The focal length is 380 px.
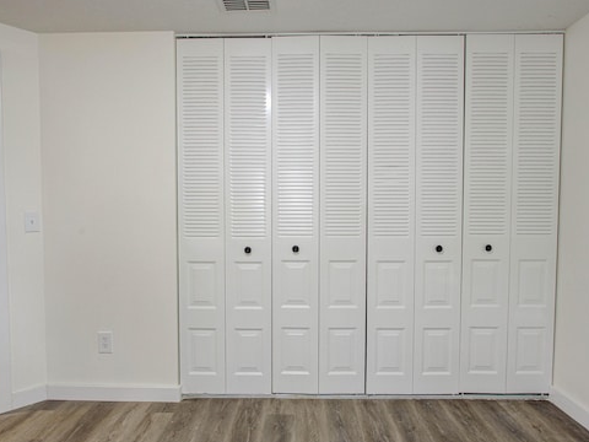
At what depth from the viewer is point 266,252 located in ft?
8.97

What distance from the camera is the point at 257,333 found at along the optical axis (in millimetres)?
2749

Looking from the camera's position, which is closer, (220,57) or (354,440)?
(354,440)

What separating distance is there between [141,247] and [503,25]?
2923 millimetres

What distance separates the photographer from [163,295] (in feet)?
8.96

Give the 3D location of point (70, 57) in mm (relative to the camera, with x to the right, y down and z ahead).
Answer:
(-1573, -1149, 2726)

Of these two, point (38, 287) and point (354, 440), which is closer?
point (354, 440)

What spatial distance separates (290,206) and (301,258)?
1.24 feet

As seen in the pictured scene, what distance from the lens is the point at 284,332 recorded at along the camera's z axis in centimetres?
275

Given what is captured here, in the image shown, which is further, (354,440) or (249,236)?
(249,236)

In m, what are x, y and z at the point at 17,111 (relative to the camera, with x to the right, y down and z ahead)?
(-1.90, -0.75, 2.66)

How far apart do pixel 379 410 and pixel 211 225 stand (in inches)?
68.6

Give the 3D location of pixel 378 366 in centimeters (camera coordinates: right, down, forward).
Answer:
(61, 106, 272)

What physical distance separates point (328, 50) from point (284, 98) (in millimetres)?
454

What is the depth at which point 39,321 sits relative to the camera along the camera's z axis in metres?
2.74

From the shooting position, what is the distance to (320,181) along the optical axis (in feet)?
8.91

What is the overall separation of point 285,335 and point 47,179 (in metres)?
2.04

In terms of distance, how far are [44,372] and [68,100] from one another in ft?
6.44

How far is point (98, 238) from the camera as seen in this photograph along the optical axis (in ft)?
8.99

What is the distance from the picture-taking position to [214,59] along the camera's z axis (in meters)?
2.73

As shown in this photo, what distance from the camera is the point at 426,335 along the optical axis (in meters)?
2.72
